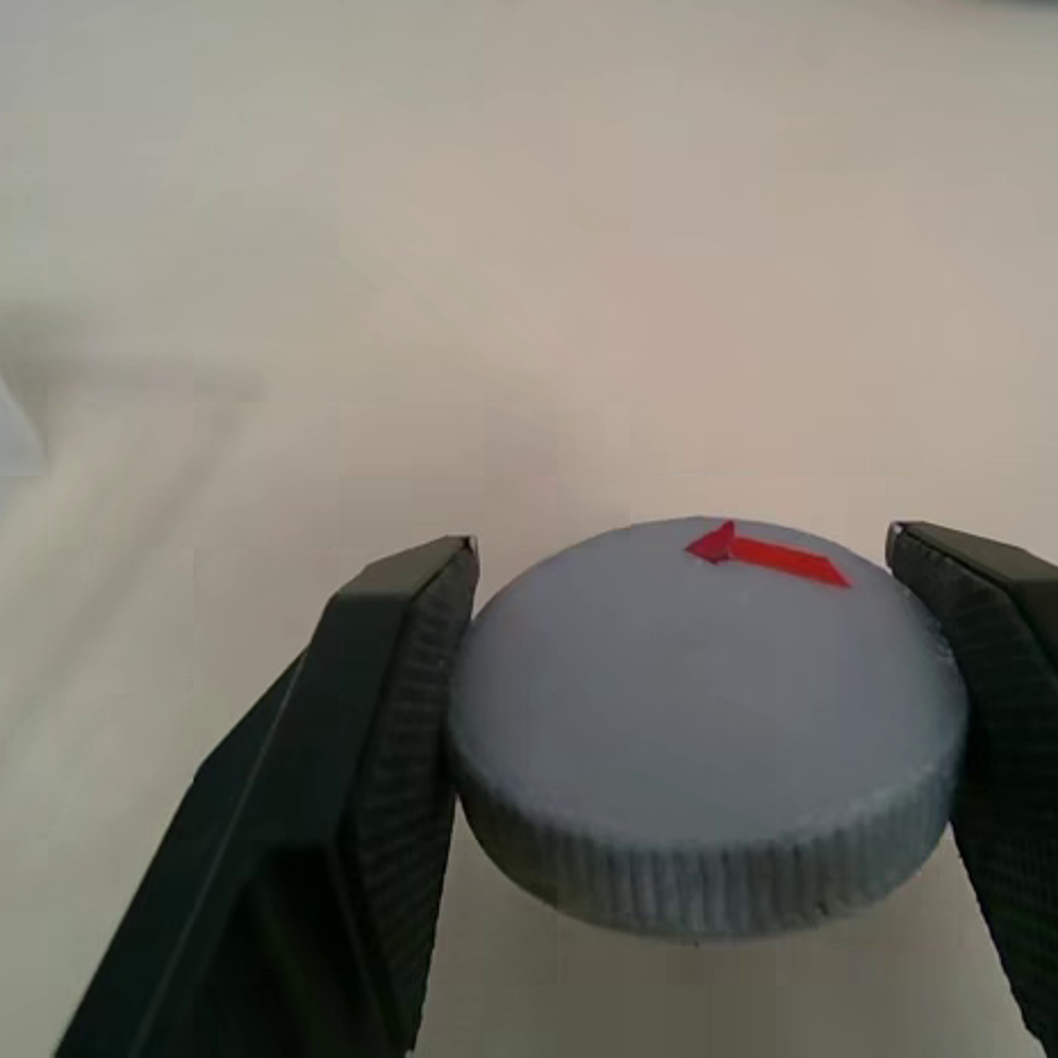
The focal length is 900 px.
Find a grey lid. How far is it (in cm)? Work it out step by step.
Location: (713, 715)
Edges: (449, 728), (965, 728)
Size in the image = 965 - 449 = 516 px
Actual size: about 4.3 cm
Distance from the camera = focal length * actual size / size in the image = 900 * 4.3 / 516 = 7.5 cm
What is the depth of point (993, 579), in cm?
7.5
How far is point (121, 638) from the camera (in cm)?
14.6
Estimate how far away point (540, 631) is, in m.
0.09
